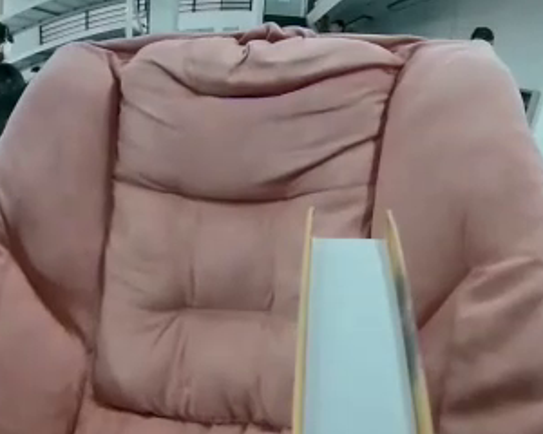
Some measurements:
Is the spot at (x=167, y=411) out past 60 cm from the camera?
No.
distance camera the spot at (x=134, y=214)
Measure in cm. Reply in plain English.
Close to 35.5 cm.
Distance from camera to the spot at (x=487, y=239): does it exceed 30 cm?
No.
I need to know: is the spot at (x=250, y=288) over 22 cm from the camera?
Yes.
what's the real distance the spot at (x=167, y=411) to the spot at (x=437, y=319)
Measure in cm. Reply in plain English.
About 33.2 cm.
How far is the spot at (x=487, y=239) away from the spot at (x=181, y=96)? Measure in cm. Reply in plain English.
Around 37.1 cm.
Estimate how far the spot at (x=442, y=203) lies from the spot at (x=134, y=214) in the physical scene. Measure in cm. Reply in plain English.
Best guess: 34.8 cm.
